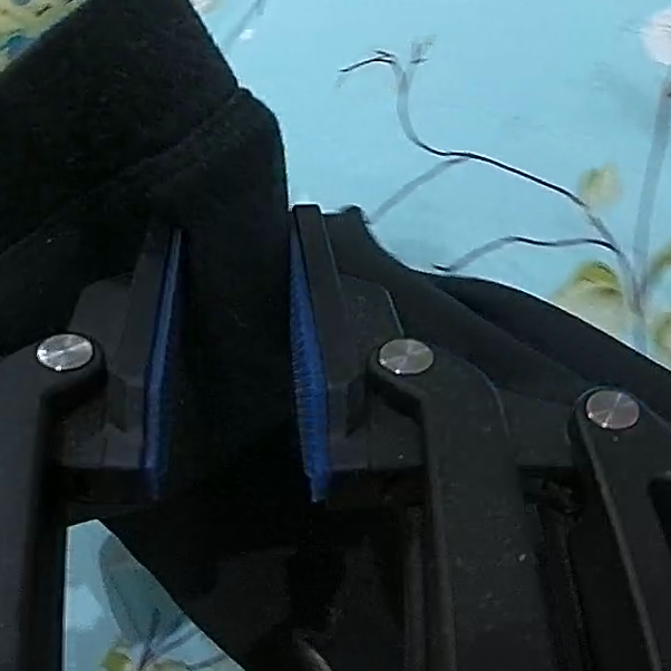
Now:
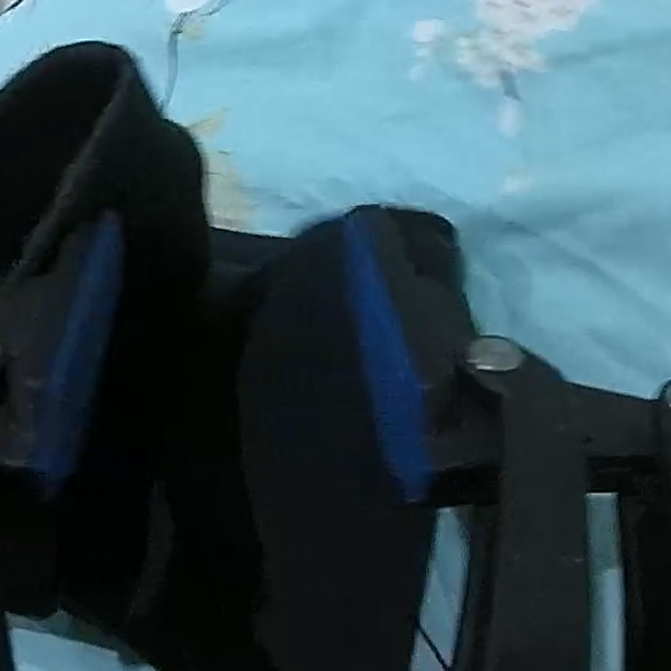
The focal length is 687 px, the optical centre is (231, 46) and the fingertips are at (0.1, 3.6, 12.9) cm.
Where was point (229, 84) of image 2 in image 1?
out of view
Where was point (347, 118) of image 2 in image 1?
out of view
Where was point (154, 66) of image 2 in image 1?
[633, 126]
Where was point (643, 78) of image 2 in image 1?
out of view
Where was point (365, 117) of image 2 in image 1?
out of view
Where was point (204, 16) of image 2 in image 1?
out of view
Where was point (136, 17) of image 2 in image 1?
[601, 44]
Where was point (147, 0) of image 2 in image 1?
[616, 27]
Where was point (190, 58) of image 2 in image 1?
out of view
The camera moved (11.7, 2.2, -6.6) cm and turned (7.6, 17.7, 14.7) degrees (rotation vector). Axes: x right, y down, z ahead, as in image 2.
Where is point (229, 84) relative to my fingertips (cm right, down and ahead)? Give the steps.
In image 1: out of view, so can't triangulate
Estimated depth ≈ 27.5 cm
Right of the camera = (x - centre x) * depth / focal length = (229 - 231) * 27.5 / 687 = -0.1 cm
Down from the camera = (y - centre y) * depth / focal length = (84 - 46) * 27.5 / 687 = 1.5 cm
Offset = (right, down, depth) - fingertips = (-0.1, 1.5, 27.5) - (0.1, 3.6, 12.9) = (-0.2, -2.1, 14.6) cm
Would the fingertips close on that exact spot? no
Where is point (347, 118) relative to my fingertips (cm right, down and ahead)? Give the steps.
In image 1: out of view, so can't triangulate
Estimated depth ≈ 21.9 cm
Right of the camera = (x - centre x) * depth / focal length = (347 - 231) * 21.9 / 687 = 3.7 cm
Down from the camera = (y - centre y) * depth / focal length = (118 - 46) * 21.9 / 687 = 2.3 cm
Offset = (right, down, depth) - fingertips = (3.7, 2.3, 21.9) - (0.1, 3.6, 12.9) = (3.6, -1.3, 9.0) cm
Would the fingertips close on that exact spot? no
